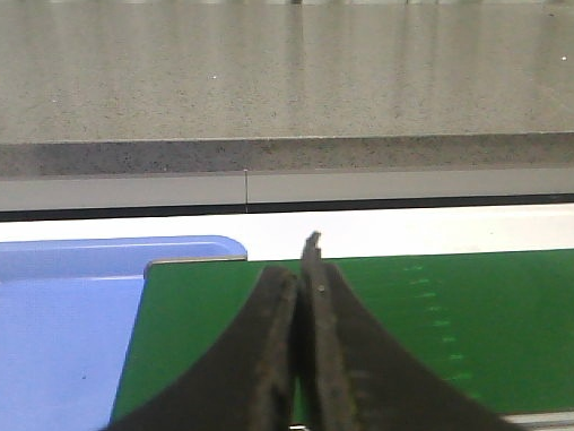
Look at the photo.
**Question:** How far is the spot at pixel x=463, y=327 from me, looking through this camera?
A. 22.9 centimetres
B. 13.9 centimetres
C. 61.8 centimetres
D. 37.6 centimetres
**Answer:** D

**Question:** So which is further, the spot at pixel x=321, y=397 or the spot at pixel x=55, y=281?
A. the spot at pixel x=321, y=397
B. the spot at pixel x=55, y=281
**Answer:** B

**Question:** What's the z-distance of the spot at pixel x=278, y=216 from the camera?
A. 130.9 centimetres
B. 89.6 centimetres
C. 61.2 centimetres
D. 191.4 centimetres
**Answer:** C

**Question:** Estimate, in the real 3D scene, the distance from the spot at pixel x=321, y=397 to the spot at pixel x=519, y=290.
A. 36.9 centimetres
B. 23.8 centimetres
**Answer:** A

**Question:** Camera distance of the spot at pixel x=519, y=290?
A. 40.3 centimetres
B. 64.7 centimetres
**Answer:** A

